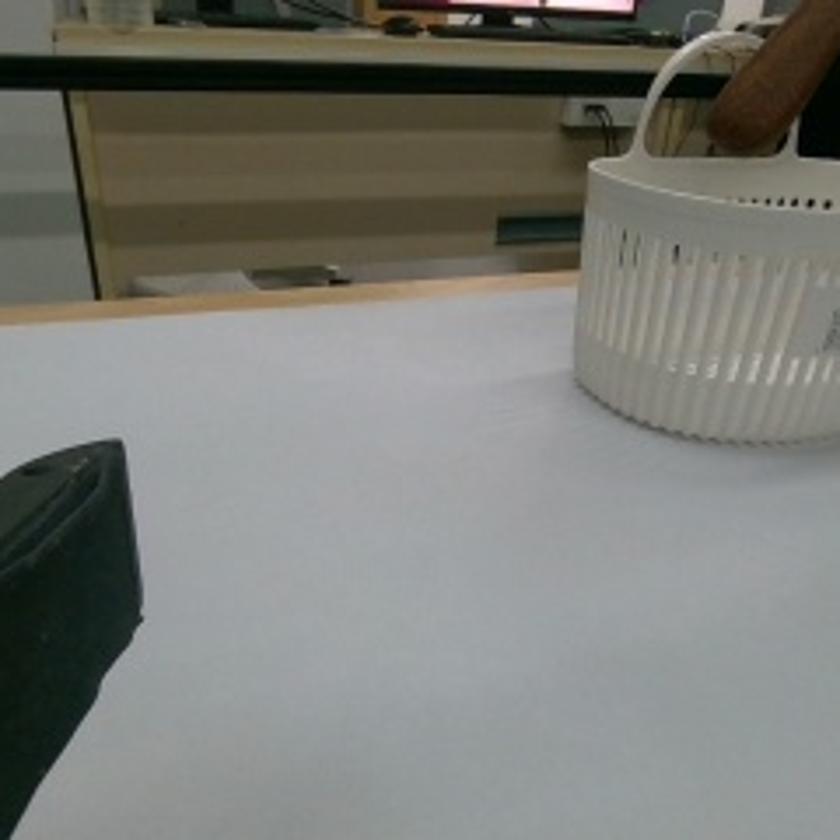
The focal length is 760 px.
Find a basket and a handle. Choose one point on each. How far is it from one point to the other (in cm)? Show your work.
Basket: at (764, 260), depth: about 28.4 cm
Handle: at (768, 92), depth: about 30.0 cm
Difference across the image: about 7.1 cm
Depth difference = 30.0 - 28.4 = 1.6 cm
Total distance = sqrt(difference across the image^2 + depth difference^2) = sqrt(7.1^2 + 1.6^2) = 7.3 cm
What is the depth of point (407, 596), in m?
0.232
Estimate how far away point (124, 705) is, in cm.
19.2
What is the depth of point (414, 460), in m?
0.305
